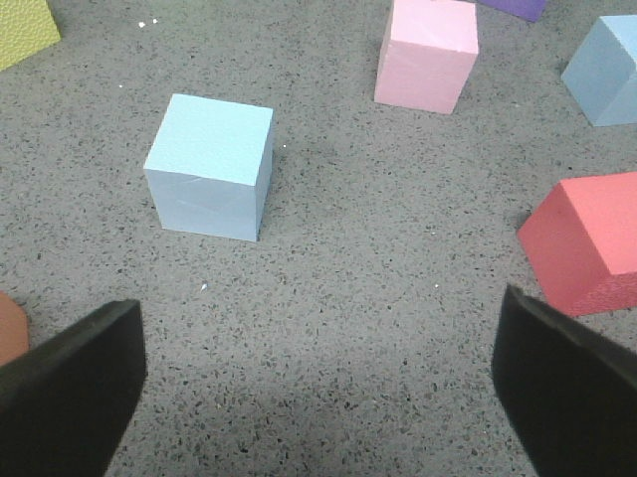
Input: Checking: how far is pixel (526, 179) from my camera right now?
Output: About 35.8cm
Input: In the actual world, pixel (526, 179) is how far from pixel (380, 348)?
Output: About 17.3cm
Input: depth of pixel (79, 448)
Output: About 7.5cm
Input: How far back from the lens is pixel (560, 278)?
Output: About 28.9cm
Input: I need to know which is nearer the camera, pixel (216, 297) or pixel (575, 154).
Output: Pixel (216, 297)
